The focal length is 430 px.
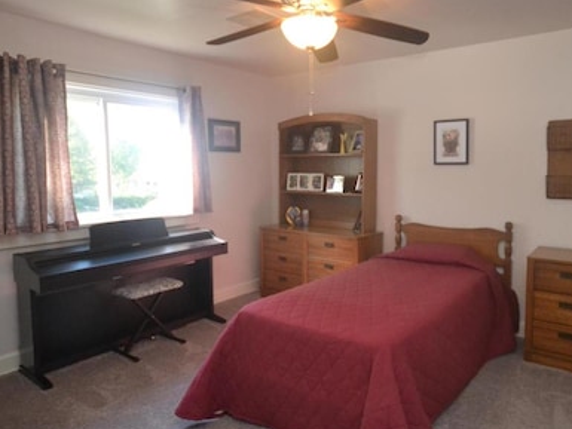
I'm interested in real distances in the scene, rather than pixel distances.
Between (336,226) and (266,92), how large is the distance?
65.7 inches

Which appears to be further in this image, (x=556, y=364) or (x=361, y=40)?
(x=361, y=40)

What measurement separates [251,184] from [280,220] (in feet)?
1.62

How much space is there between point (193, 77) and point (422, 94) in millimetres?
2120

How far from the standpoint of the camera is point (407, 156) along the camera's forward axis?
12.3ft

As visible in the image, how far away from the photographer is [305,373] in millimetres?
2080

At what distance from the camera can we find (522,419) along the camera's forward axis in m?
2.17

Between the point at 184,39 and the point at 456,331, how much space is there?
9.50ft

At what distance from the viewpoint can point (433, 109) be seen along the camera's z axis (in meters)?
3.54

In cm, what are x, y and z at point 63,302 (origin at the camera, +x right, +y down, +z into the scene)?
(-151, 60, 330)

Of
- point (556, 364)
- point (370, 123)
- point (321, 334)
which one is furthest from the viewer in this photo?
point (370, 123)

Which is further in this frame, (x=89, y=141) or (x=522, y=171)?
(x=89, y=141)

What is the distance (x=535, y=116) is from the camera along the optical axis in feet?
9.71

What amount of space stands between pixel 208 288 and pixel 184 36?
2119 mm

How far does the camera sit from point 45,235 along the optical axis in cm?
333

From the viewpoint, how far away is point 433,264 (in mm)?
3166

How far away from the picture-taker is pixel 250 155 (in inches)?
183

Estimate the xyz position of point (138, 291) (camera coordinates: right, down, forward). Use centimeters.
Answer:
(-103, 55, 335)

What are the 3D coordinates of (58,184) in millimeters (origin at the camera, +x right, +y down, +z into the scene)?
(-1553, -220, 3290)

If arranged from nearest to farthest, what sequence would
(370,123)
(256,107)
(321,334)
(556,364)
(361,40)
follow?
(321,334) < (556,364) < (361,40) < (370,123) < (256,107)

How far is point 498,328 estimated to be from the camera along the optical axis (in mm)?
2892

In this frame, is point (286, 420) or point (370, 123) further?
point (370, 123)

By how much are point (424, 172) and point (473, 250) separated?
82 cm
